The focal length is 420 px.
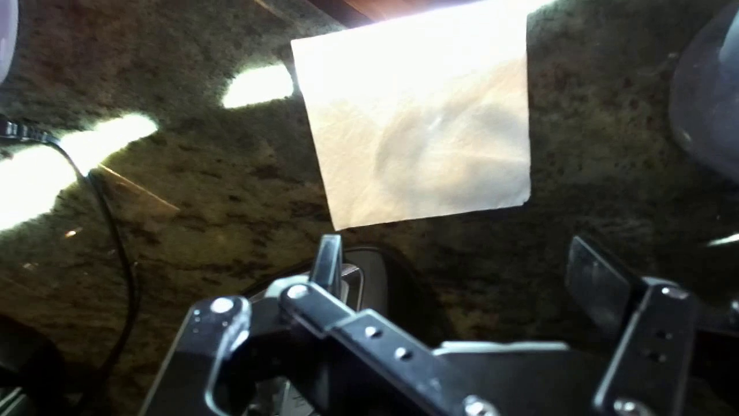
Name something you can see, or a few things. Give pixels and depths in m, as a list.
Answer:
- counter (220, 230): 0.364 m

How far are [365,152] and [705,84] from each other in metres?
0.225

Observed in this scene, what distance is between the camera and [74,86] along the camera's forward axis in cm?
31.5

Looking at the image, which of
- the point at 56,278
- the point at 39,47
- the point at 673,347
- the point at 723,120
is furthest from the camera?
the point at 56,278

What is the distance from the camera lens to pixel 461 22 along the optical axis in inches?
11.19

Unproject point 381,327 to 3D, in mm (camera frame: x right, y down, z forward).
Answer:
(2, 26, 95)

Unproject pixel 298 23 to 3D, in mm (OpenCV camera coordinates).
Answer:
(-50, -127, 290)

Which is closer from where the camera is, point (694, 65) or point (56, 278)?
point (694, 65)

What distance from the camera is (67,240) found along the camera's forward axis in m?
0.375

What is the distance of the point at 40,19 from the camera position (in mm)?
296

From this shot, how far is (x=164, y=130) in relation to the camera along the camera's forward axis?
0.327 m

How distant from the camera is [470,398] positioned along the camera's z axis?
0.072m

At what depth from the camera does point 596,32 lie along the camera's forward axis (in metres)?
0.285

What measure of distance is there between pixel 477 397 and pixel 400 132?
26.0 centimetres

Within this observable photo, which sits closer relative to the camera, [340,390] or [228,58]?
[340,390]

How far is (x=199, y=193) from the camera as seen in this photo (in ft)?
1.147

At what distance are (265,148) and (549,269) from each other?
0.852 feet

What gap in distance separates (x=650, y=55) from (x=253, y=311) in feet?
1.026
